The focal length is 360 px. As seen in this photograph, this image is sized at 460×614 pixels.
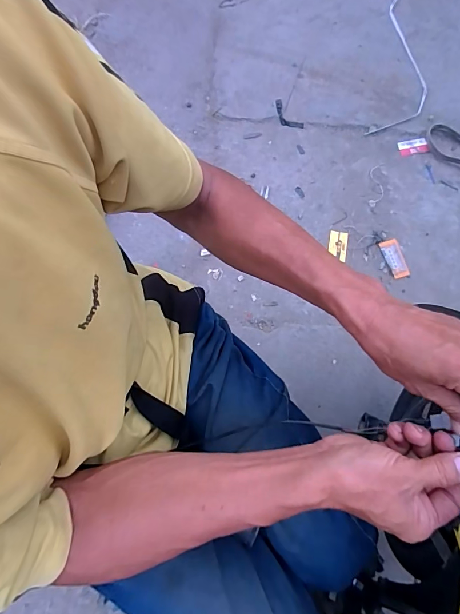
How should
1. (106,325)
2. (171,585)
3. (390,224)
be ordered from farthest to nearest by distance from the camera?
(390,224) → (171,585) → (106,325)

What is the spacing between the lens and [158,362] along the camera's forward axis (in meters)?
0.477

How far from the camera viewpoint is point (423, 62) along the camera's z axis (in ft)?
3.470

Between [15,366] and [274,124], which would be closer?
[15,366]

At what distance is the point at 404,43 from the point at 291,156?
1.892ft

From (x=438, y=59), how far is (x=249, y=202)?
1.164m

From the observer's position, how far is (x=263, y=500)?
12.58 inches

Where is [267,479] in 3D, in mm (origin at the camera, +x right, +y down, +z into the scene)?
(35, 151, 328)

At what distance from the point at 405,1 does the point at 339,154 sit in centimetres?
61.4

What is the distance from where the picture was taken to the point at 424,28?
1085 mm

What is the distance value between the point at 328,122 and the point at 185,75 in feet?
1.502

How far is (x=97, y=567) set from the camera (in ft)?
1.063

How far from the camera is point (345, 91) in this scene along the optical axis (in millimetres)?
1044

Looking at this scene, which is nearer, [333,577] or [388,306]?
[388,306]

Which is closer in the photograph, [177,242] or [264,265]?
[264,265]

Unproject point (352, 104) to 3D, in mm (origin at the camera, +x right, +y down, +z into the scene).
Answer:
(379, -624, 1041)

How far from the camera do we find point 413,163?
1.005m

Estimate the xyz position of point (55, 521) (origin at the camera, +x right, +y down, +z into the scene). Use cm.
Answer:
(-14.3, 17.6, 32.3)

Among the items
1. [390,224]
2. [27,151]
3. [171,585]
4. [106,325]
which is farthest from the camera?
[390,224]

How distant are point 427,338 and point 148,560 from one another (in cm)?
30.6

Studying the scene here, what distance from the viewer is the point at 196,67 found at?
106.2cm

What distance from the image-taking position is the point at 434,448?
1.065 feet

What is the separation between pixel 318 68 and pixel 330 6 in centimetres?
23.9
